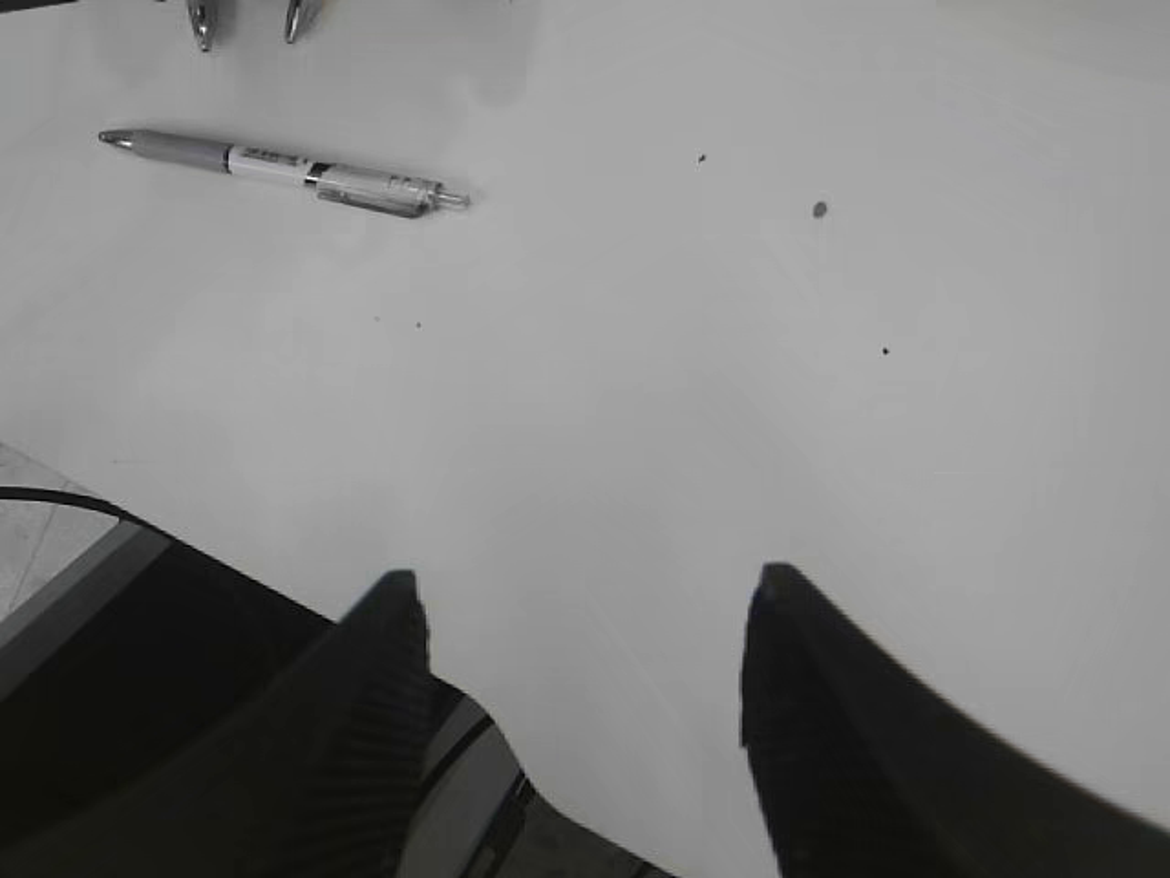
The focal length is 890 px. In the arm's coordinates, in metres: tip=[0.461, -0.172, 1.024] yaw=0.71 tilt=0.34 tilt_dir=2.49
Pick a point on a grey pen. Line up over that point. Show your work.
Grey pen: pixel (359, 187)
Spot straight below the gripper: (612, 412)
Offset right in the image ≈ -0.101 m
Offset up in the image ≈ 0.090 m
Image right, in the arm's axes = (cos(yaw), sin(yaw)) = (cos(0.71), sin(0.71)) = (0.758, 0.652)
Image up, in the arm's axes = (-sin(yaw), cos(yaw)) = (-0.652, 0.758)
Move = offset right × image right + offset up × image up = -0.101 × (0.758, 0.652) + 0.090 × (-0.652, 0.758) = (-0.135, 0.002) m
Target = tip + move = (0.461, -0.172) + (-0.135, 0.002) = (0.326, -0.170) m
Length of the move = √((-0.135)² + 0.002²) = 0.135 m
Lined up before the move (within 0.02 m)? 0.135 ≥ 0.02, so no
